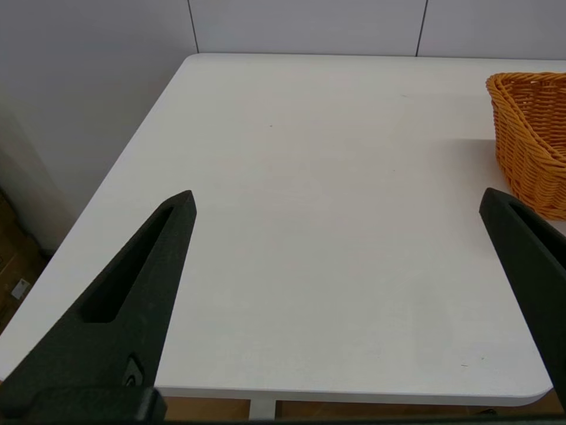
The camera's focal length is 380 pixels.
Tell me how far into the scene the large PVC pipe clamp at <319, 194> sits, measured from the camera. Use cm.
I can't see the large PVC pipe clamp here.
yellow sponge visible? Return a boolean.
False
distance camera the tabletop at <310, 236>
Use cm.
Approximately 37 cm.
